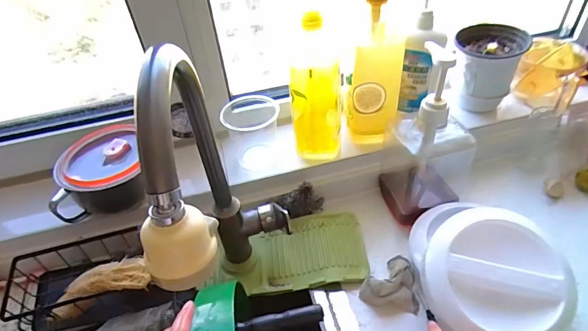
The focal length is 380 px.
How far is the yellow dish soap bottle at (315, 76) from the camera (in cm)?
62.2
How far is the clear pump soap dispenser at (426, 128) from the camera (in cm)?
58.2
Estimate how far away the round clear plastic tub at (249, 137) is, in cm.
67.7
